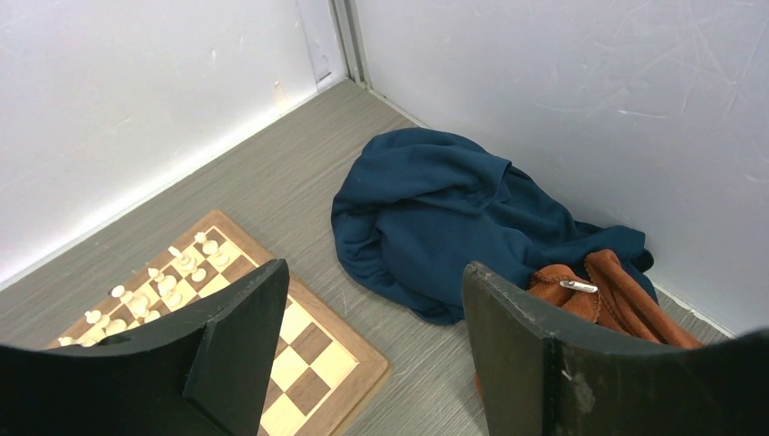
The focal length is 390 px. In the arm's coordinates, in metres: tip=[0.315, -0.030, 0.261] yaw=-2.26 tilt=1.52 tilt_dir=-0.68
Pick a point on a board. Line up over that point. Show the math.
Board: pixel (329, 372)
Where the gripper would land: (422, 409)
Gap right in the image: about -0.080 m
Gap up in the image: about 0.028 m
Image right, in the arm's axes = (cos(yaw), sin(yaw)) = (cos(-2.26), sin(-2.26)) = (-0.636, -0.772)
Image up, in the arm's axes = (-sin(yaw), cos(yaw)) = (0.772, -0.636)
Move = gap right * image right + gap up * image up = -0.080 * (-0.636, -0.772) + 0.028 * (0.772, -0.636) = (0.072, 0.044) m
Goal = tip + move = (0.315, -0.030) + (0.072, 0.044) = (0.387, 0.014) m
Distance to move = sqrt(0.072^2 + 0.044^2) = 0.084 m
Lined up already (within 0.02 m)? 0.084 >= 0.02, so no
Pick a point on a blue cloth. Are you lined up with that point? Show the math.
Blue cloth: pixel (439, 208)
Where the gripper would land: (422, 409)
Gap right in the image: about 0.032 m
Gap up in the image: about 0.152 m
Image right, in the arm's axes = (cos(yaw), sin(yaw)) = (cos(-2.26), sin(-2.26)) = (-0.636, -0.772)
Image up, in the arm's axes = (-sin(yaw), cos(yaw)) = (0.772, -0.636)
Move = gap right * image right + gap up * image up = 0.032 * (-0.636, -0.772) + 0.152 * (0.772, -0.636) = (0.097, -0.121) m
Goal = tip + move = (0.315, -0.030) + (0.097, -0.121) = (0.412, -0.151) m
Distance to move = sqrt(0.097^2 + (-0.121)^2) = 0.155 m
Lined up (within 0.02 m)? 0.155 >= 0.02, so no
